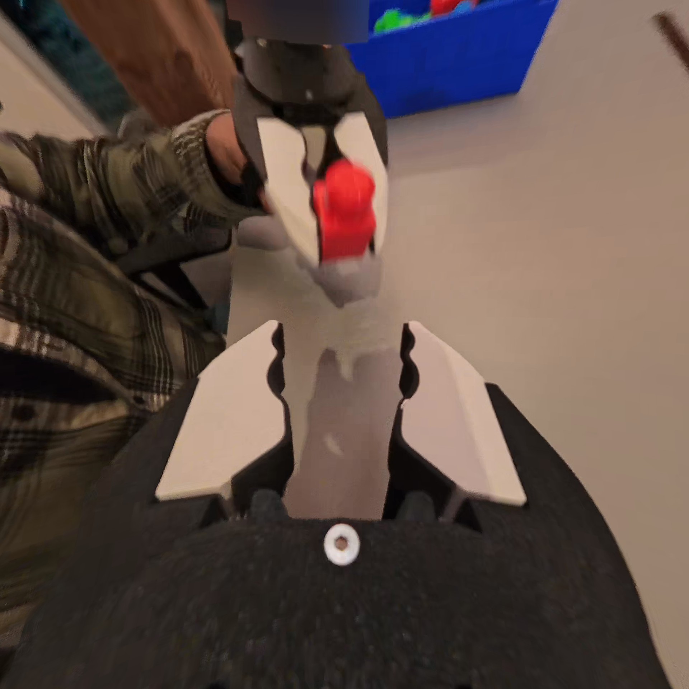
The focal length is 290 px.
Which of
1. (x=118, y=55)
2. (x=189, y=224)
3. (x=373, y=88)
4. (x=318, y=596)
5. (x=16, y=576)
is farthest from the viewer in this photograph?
(x=118, y=55)

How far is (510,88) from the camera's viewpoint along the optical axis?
1.259ft

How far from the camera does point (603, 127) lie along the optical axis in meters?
0.35

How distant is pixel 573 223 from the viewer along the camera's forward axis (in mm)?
316

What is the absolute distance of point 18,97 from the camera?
56.50 inches

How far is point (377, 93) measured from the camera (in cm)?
38.6

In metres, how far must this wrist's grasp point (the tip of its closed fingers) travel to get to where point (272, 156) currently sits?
0.12

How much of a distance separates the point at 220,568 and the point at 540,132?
1.680 ft

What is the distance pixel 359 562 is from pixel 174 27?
80.2 cm

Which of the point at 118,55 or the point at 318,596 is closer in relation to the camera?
the point at 318,596

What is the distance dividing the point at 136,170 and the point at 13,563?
13.88 inches

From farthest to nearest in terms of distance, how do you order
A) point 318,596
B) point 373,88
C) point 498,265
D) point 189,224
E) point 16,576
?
point 373,88, point 189,224, point 498,265, point 16,576, point 318,596

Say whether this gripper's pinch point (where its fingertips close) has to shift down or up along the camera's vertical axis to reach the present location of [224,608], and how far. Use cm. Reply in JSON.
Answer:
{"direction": "down", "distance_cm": 4.7}

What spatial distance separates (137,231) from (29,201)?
9.1 centimetres

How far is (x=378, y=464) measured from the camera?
0.905ft

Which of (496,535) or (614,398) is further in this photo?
(614,398)

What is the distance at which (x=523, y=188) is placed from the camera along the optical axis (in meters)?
0.34

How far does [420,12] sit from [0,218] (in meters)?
0.62

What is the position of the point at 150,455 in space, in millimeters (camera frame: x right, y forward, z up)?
(-45, 67, -26)

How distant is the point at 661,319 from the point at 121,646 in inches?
15.82

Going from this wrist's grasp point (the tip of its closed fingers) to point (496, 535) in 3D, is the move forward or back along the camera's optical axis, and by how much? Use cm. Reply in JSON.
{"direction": "back", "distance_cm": 8.9}

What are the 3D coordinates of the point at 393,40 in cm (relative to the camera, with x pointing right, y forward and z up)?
(5.5, 32.9, 34.7)

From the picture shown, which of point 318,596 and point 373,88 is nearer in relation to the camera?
point 318,596

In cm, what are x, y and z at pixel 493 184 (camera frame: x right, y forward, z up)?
(18.2, 35.2, 19.5)

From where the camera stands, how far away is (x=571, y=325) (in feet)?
0.93

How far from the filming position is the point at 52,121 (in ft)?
5.15

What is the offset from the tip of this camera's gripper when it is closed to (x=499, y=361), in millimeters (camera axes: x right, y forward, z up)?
(153, 141, -26)
